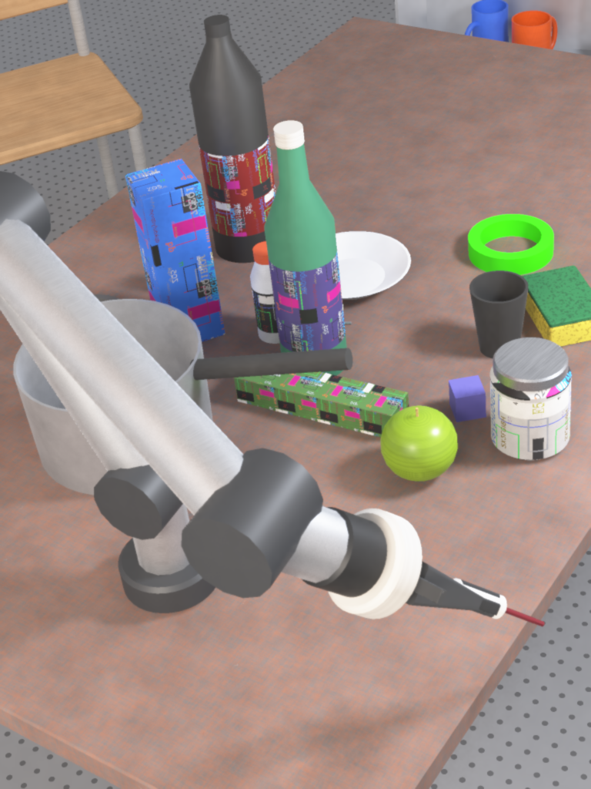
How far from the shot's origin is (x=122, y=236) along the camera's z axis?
1.870 meters

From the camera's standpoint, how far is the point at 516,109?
2.043 m

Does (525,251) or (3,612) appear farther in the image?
(525,251)

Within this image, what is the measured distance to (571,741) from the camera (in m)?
2.230

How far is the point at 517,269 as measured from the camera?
1.697 meters

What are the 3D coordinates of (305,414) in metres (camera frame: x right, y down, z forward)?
(0.011, 0.022, 1.521)

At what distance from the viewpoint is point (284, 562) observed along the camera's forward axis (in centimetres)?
96.4

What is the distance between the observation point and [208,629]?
1.294m

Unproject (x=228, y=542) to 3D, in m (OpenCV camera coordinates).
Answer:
(-0.045, 0.101, 0.947)

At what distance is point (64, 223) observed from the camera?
369.6cm

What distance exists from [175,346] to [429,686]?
0.521 meters

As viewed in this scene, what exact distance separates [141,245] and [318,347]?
0.821ft

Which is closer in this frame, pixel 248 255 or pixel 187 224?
pixel 187 224

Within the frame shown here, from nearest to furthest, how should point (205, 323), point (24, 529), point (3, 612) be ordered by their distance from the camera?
point (3, 612), point (24, 529), point (205, 323)

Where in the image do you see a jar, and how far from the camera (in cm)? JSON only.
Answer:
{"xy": [530, 398], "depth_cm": 137.7}

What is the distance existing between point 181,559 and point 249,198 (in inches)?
23.12

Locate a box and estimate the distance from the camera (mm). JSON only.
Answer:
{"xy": [176, 243], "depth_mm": 1569}

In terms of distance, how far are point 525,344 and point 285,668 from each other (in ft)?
1.372

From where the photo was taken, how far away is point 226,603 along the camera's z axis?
4.324 ft
